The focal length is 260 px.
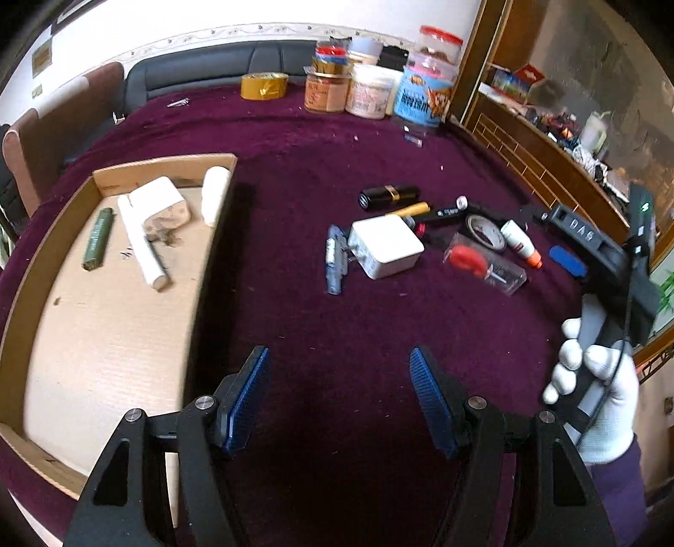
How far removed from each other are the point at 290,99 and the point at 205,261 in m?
0.475

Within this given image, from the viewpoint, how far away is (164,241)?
0.190 metres

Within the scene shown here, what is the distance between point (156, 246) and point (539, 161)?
1.169 meters

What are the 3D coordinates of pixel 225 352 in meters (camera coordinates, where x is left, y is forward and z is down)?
(0.071, 0.151, 0.050)

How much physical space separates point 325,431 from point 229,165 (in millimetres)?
242

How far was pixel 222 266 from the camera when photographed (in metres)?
0.190

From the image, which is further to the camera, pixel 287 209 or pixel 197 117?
pixel 197 117

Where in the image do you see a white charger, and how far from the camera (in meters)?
(386, 248), 0.198 meters

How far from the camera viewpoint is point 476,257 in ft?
0.718

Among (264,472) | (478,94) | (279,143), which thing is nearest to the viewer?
(264,472)

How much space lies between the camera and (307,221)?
0.235 metres

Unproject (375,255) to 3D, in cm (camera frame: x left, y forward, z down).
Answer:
(-2.9, 19.2, -1.3)

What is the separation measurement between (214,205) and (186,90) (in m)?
0.607

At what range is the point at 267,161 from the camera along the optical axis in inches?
11.41

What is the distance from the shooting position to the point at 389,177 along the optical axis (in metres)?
0.309

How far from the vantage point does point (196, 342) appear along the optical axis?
0.138 meters

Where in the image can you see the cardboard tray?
(104, 337)

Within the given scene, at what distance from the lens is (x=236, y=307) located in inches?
6.75

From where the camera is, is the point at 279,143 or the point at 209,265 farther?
the point at 279,143
